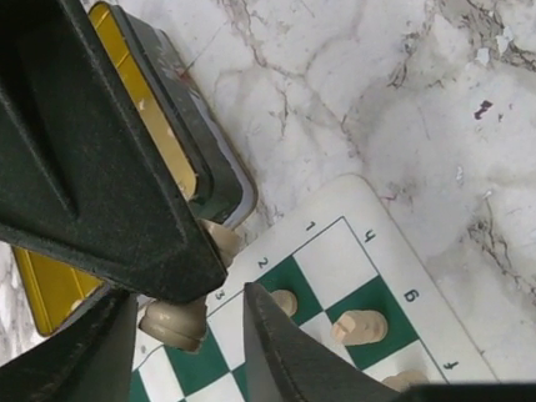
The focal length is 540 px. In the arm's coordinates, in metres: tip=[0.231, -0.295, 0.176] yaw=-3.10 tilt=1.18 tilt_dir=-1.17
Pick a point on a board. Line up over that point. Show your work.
Board: at (336, 256)
Spot straight below the gripper: (407, 307)
Gap right in the picture ≈ -0.036 m
Gap up in the picture ≈ 0.029 m
Picture right, in the arm's axes = (cos(yaw), sin(yaw)) = (cos(-3.10), sin(-3.10)) = (-0.999, -0.042)
Picture up, in the arm's axes = (-sin(yaw), cos(yaw)) = (0.042, -0.999)
Move = gap right × picture right + gap up × picture up = -0.036 × (-0.999, -0.042) + 0.029 × (0.042, -0.999) = (0.037, -0.027) m
Goal = tip + move = (0.231, -0.295) + (0.037, -0.027) = (0.268, -0.322) m
Distance to move = √(0.037² + (-0.027)²) = 0.046 m
Lined up before the move (within 0.02 m)? 0.046 ≥ 0.02, so no
